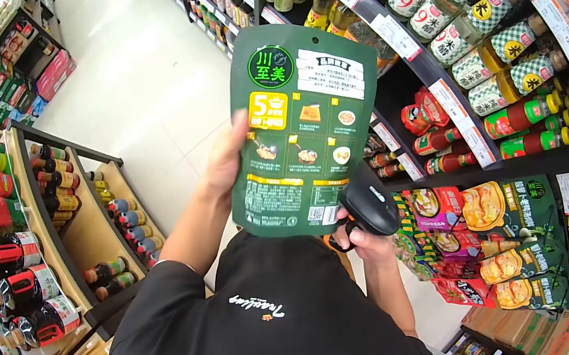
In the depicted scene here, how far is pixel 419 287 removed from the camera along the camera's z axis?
162.0 centimetres

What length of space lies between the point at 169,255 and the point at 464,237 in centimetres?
75.9

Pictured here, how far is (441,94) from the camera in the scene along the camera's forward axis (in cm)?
40.3

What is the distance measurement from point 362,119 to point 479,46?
0.282 meters

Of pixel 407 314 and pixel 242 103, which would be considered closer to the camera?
pixel 242 103

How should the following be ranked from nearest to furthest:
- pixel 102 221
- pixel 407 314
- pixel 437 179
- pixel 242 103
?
pixel 242 103, pixel 407 314, pixel 437 179, pixel 102 221

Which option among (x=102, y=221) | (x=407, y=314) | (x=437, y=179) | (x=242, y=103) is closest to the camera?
(x=242, y=103)

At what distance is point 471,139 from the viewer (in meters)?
0.399

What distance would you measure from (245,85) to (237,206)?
14.6cm

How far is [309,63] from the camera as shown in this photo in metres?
0.257

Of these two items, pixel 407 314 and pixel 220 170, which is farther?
pixel 407 314

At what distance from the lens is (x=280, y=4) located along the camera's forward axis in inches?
24.84

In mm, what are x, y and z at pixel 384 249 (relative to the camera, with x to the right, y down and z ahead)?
(136, 99, 312)

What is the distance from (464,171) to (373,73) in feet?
1.386

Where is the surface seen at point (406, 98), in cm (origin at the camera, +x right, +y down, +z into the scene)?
(58.8, -38.2, 105.7)

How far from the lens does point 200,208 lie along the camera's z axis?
327 mm

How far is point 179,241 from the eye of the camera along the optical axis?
0.343m

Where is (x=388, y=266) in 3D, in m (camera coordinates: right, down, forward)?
(0.165, 0.143, 0.356)

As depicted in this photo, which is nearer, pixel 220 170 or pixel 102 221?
pixel 220 170

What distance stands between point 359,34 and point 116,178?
4.375ft

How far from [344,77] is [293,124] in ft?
0.283

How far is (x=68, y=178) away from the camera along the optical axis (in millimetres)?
715

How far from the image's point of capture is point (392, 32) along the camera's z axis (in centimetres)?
39.3
